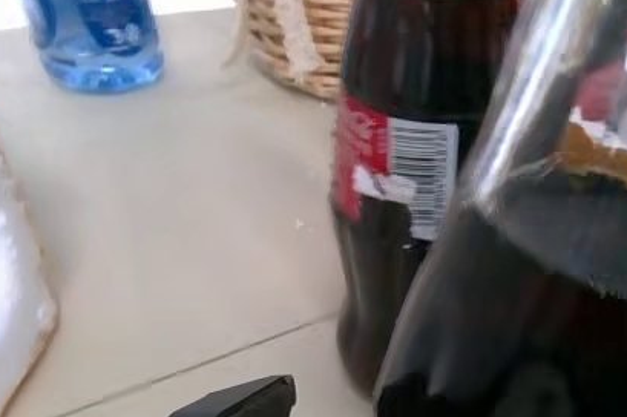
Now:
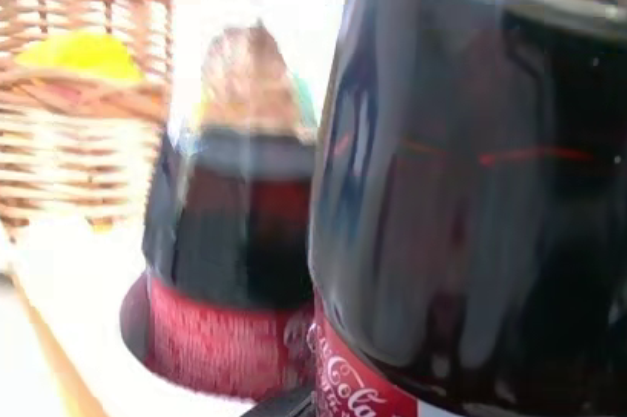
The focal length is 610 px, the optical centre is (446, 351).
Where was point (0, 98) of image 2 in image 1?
out of view
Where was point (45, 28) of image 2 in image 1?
out of view
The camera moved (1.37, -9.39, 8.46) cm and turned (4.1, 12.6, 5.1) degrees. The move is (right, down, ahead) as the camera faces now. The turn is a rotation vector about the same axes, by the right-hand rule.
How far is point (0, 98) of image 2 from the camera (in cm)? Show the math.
Same point in image 1: out of view, so can't triangulate
Depth ≈ 25.4 cm
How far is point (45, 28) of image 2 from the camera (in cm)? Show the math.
Same point in image 1: out of view, so can't triangulate
Depth ≈ 34.9 cm
